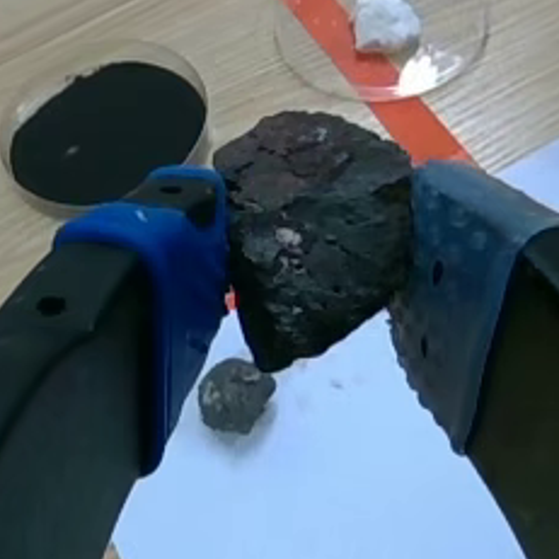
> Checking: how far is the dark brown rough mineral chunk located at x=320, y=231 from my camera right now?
about 12.6 centimeters
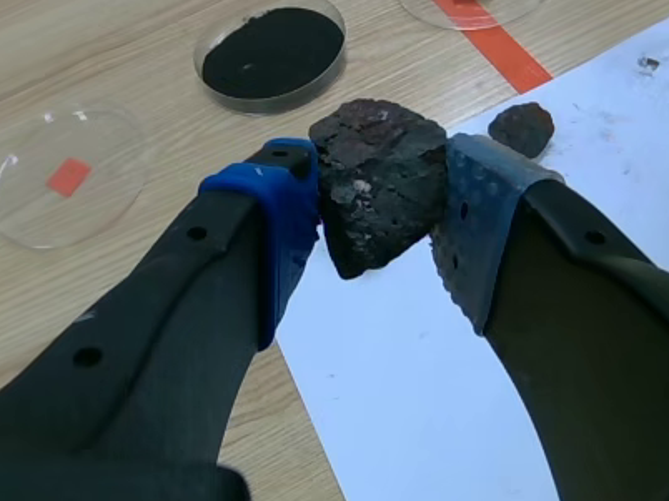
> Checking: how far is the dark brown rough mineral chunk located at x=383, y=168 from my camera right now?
about 12.3 centimeters
